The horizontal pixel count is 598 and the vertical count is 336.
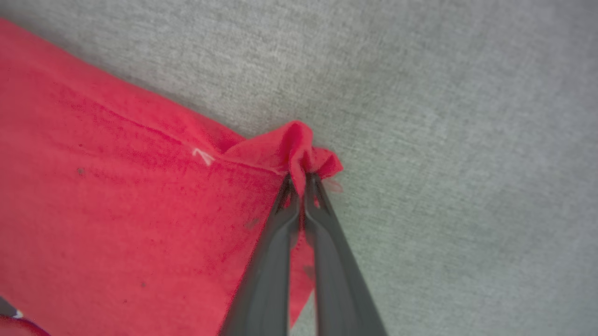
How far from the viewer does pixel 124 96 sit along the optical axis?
78mm

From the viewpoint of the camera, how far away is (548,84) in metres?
0.080

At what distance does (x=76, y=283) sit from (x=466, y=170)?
0.182 meters

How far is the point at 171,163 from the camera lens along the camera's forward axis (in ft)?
0.286

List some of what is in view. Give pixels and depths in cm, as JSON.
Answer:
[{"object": "garment", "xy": [117, 186], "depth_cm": 9.0}]

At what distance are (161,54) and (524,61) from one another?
0.128 m

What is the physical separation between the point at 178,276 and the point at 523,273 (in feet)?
0.553

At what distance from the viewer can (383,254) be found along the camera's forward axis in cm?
10.2

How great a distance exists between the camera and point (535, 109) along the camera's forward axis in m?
0.083

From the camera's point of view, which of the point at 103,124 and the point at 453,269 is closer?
the point at 103,124

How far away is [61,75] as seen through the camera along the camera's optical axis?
0.245 ft

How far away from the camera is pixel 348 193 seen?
9.2 cm

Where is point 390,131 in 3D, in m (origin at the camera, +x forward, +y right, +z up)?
(0.084, 0.035, 0.012)

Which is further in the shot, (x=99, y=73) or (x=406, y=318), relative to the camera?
(x=406, y=318)

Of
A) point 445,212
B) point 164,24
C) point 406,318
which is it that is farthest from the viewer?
point 406,318

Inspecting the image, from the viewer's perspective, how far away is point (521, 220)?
0.098m

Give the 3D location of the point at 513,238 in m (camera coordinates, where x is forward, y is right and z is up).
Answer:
(0.101, 0.100, -0.034)

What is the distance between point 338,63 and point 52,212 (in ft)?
0.432
